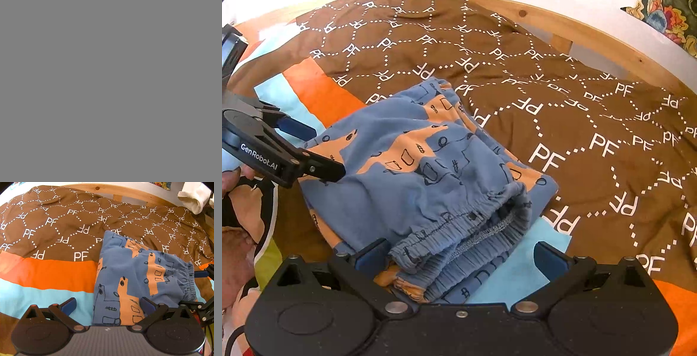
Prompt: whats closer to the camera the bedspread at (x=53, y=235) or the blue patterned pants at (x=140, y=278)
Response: The blue patterned pants.

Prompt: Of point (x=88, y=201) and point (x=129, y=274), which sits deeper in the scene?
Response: Point (x=88, y=201).

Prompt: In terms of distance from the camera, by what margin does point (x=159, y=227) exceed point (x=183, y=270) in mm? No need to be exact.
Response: 111 mm.

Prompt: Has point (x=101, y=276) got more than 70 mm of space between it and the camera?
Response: Yes.

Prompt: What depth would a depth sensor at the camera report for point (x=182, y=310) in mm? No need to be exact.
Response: 72 mm.

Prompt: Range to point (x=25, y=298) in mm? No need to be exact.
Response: 123 mm.

